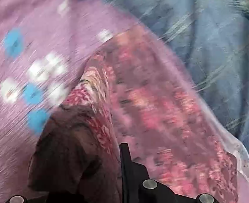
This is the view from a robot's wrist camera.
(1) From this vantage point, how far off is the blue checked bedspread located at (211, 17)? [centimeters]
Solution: About 28 cm from the camera.
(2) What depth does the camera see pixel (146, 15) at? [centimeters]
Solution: Maybe 29 cm.
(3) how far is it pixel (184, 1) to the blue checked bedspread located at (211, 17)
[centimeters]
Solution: 6 cm
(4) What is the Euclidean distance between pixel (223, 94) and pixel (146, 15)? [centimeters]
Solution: Roughly 21 cm.
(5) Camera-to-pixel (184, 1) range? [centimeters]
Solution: Looks like 28 cm.
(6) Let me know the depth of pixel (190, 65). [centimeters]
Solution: Close to 32 cm.
